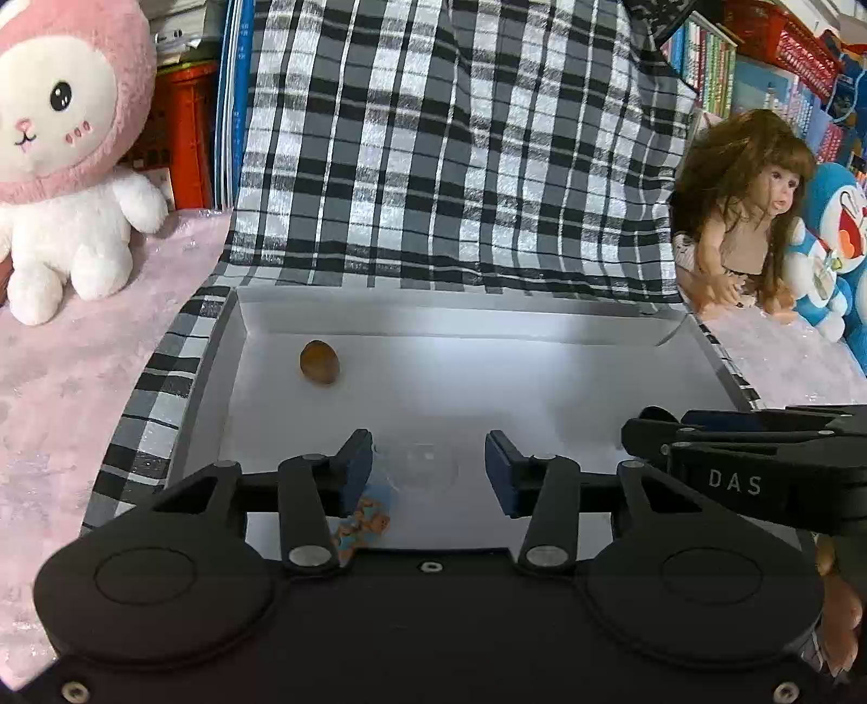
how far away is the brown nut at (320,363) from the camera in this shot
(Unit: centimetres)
Roughly 19.3 centimetres.
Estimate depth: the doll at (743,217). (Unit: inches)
Roughly 12.5 inches.
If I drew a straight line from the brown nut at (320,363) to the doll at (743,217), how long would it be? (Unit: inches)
Roughly 16.7 inches.
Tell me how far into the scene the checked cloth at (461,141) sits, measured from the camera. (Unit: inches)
Roughly 11.2 inches.
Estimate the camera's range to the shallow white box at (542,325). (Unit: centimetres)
Roughly 24.1 centimetres.
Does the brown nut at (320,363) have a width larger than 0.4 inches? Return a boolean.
True
